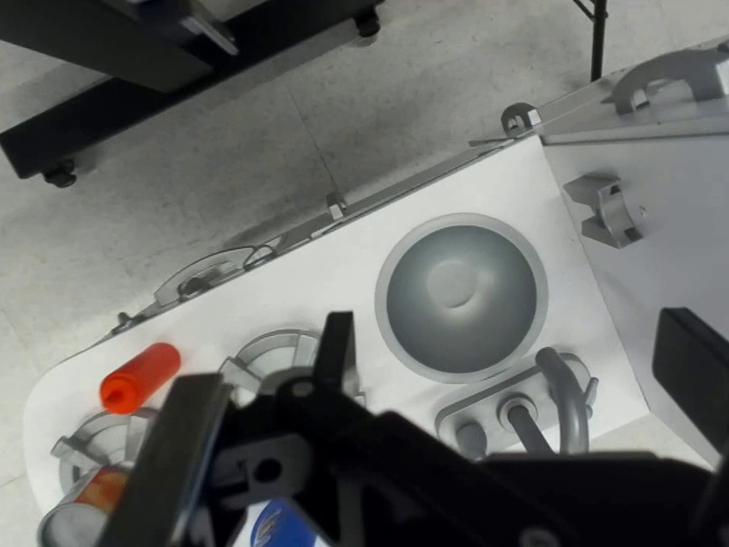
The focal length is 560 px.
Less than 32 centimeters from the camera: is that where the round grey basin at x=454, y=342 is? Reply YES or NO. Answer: NO
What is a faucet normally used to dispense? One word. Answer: Water
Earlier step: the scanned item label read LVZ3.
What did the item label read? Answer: It read LVZ3.
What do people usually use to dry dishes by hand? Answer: A dish towel
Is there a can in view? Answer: Yes, at the lower left.
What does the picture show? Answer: A top-down view of a white toy kitchen counter with a sink, burners and a few items on it, partly blocked by a dark gripper.
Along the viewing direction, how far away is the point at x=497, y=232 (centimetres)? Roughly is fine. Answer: approximately 51 centimeters
